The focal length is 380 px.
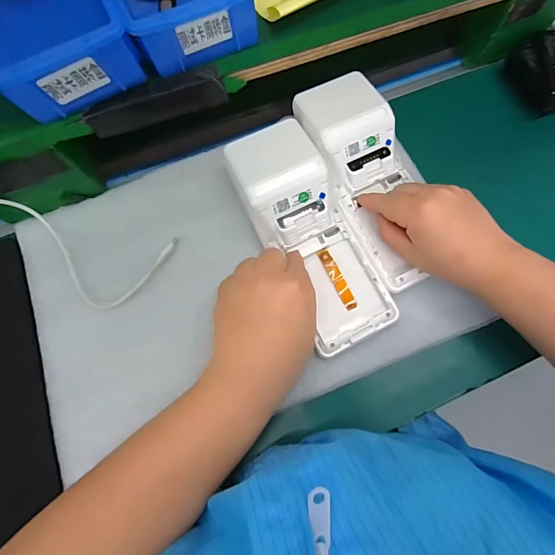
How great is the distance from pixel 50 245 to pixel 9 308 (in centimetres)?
6.2

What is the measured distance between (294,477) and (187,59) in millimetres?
291

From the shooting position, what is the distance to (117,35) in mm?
242

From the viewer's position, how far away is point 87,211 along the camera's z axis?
378 mm

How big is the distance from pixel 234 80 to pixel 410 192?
17.0 cm

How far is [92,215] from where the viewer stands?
376 millimetres

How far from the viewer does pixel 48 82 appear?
0.838ft

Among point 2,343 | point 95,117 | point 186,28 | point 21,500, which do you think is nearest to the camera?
point 186,28

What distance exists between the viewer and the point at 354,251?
341 millimetres

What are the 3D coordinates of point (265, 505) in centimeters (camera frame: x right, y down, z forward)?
(-0.4, 11.2, 20.4)

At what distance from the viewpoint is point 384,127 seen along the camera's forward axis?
0.33 meters

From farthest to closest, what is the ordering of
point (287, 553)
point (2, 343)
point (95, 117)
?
point (2, 343)
point (95, 117)
point (287, 553)

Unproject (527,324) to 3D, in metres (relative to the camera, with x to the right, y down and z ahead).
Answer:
(0.185, 0.034, 0.268)

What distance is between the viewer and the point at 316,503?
0.19 m

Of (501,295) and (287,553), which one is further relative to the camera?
(501,295)

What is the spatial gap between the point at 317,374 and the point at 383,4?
32.8cm

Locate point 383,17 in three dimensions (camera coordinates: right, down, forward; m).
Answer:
(0.094, -0.231, 0.305)

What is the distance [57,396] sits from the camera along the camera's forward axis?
342mm

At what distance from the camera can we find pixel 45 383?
13.58 inches

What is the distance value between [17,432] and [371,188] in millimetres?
360

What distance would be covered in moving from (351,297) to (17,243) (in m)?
0.31

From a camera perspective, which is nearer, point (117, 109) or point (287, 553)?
point (287, 553)
